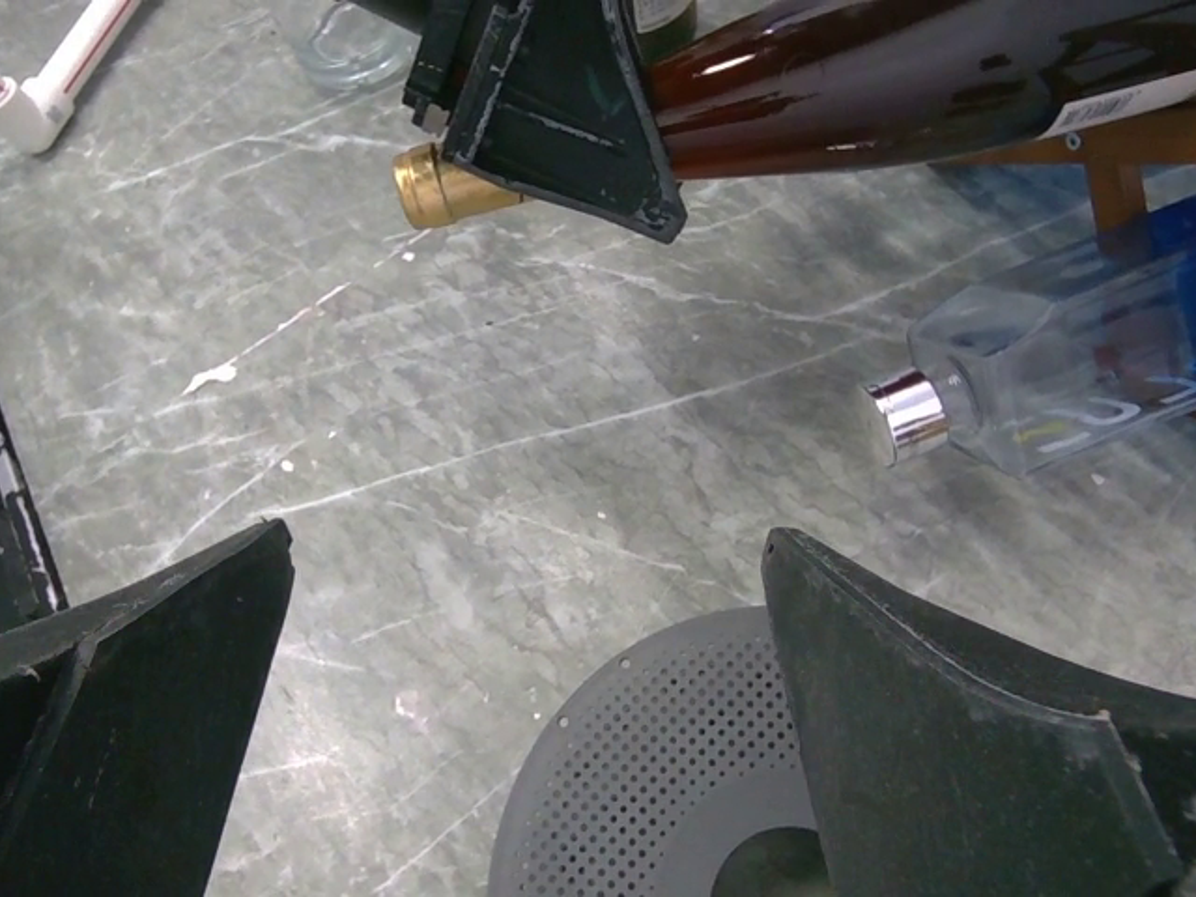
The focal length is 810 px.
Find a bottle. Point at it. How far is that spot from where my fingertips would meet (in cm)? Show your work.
Where the fingertips would meet: pixel (521, 546), depth ≈ 14.9 cm
Bottle: pixel (1146, 322), depth ≈ 28.0 cm
Forward = object depth - fingertip depth = 28.0 - 14.9 = 13.1 cm
Right of the fingertips ≈ 21.3 cm
Down from the fingertips ≈ -6.1 cm
Total distance = √(forward² + right² + down²) = √(13.1² + 21.3² + (-6.1)²) = 25.7 cm
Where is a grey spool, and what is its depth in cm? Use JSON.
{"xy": [662, 770], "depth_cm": 27.8}
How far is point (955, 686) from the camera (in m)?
0.08
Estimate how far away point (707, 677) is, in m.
0.28
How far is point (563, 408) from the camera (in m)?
0.42
